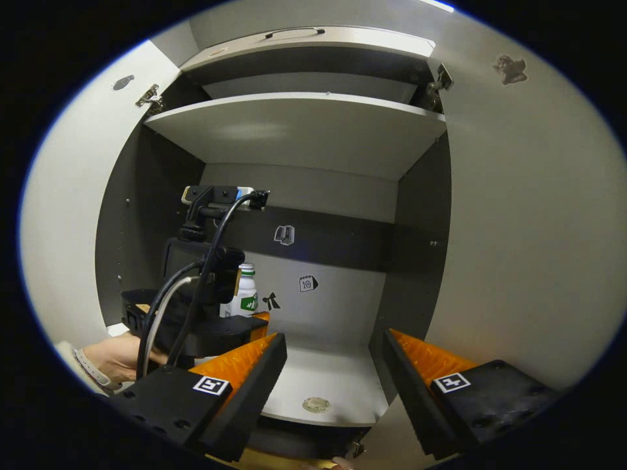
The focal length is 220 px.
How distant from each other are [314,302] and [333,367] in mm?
154

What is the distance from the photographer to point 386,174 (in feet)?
1.299

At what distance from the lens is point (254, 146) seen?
36.3 centimetres

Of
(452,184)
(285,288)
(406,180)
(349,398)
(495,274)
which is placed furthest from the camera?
(285,288)

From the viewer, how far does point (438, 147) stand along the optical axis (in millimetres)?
222

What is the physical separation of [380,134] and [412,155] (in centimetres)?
7.6

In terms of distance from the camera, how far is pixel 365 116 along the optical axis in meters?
0.225

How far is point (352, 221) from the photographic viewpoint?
40.7 centimetres

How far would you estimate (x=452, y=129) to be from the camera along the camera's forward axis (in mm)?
147

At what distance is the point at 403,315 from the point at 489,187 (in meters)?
0.231

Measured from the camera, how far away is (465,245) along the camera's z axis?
12.7cm

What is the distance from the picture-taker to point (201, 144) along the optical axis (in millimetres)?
364

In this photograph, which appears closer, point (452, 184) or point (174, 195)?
point (452, 184)

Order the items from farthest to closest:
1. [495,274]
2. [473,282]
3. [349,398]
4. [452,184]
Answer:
[349,398] > [452,184] > [473,282] > [495,274]

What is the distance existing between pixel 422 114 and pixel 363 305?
392 mm

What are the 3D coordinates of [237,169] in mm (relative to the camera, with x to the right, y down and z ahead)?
(-181, -175, 451)

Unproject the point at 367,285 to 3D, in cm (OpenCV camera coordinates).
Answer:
(10.7, 11.6, 39.6)

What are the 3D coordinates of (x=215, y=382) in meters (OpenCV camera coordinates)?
(-0.047, 0.074, 0.064)

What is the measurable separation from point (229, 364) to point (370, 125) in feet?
1.053

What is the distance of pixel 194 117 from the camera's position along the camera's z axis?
0.829 feet

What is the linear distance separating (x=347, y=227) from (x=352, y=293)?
0.152 m

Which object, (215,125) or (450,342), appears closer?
(450,342)

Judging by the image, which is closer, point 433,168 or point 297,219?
point 433,168
